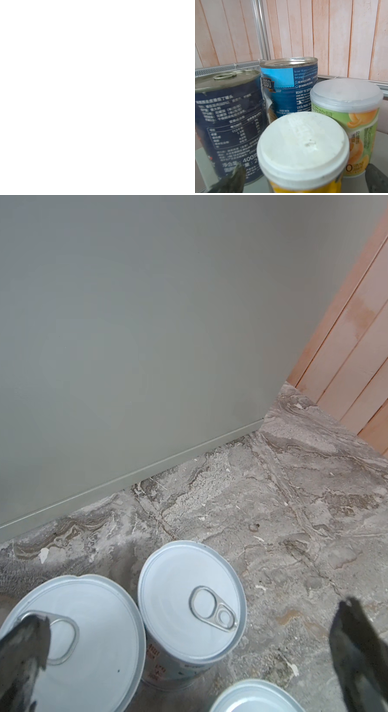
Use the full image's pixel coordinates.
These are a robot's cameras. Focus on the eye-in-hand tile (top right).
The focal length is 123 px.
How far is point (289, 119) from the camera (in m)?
0.107
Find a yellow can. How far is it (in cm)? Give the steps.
Location: (303, 150)
Endpoints: (258, 162), (347, 162)
Apparent size = 347 - 258 = 89 px
Real size: about 5.4 cm
Distance = focal length * real size / apparent size = 123 * 5.4 / 89 = 7.5 cm
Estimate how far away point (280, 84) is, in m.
0.152
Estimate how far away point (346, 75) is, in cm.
40.9
